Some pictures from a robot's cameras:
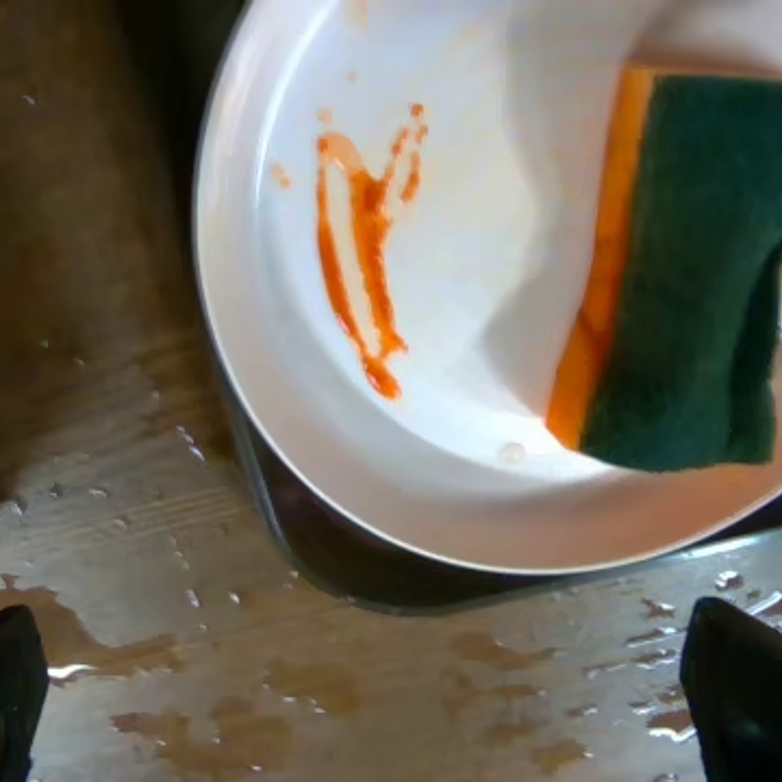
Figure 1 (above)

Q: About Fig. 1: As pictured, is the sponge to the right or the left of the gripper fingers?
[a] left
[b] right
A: b
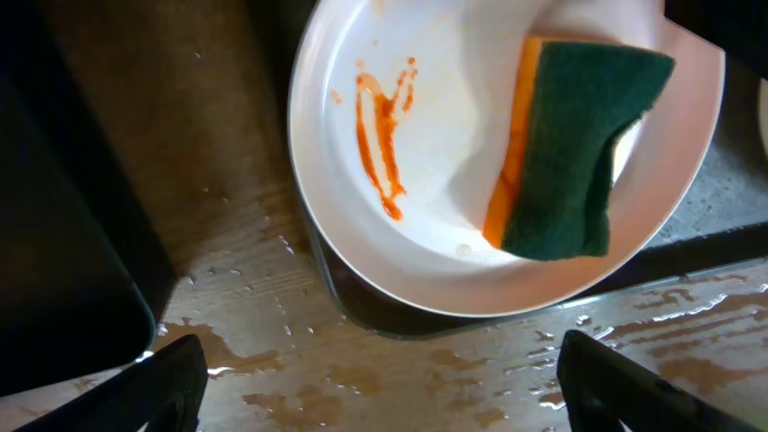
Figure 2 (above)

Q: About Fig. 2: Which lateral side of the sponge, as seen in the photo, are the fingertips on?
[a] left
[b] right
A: a
